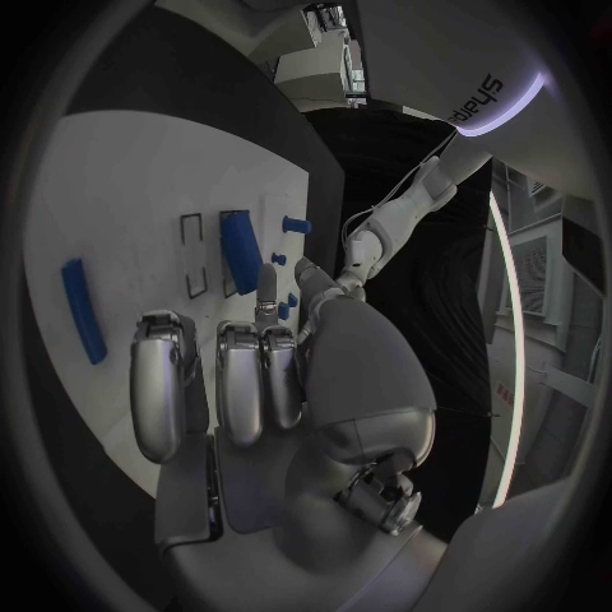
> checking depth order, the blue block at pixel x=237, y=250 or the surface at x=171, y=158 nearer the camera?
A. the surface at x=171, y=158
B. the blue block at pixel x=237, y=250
A
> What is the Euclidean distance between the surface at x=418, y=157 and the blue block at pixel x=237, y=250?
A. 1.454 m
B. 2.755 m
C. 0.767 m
A
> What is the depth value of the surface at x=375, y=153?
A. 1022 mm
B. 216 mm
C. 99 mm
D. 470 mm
A
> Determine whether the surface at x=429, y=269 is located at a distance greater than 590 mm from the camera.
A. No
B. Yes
B
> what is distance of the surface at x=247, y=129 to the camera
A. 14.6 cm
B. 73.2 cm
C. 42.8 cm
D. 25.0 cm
A
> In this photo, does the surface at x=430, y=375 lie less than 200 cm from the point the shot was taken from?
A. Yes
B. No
A
